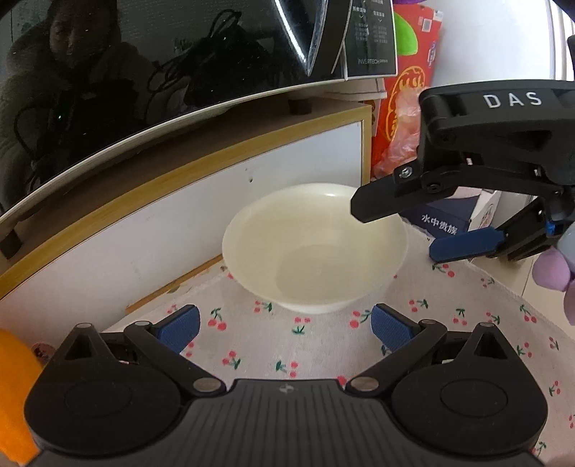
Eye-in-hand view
The white cabinet at column 180, row 216 is at a depth of 21.2 centimetres.
In the real scene, the surface at column 269, row 151 and the black microwave at column 180, row 72 are separated by 12.2 centimetres, point to point.
Relative to the black microwave at column 180, row 72, the surface at column 198, row 139 is further back by 9.7 centimetres.
The depth of the surface at column 218, row 238 is 24.3 centimetres.
From the viewpoint of this photo, the surface at column 82, row 348 is 6.9 centimetres away.
distance from the surface at column 121, row 355 to the white cabinet at column 180, row 216 is roughly 15.0 centimetres
Measured in 3D, the distance from the surface at column 60, row 262 to the surface at column 198, row 139 is 16.4 centimetres.
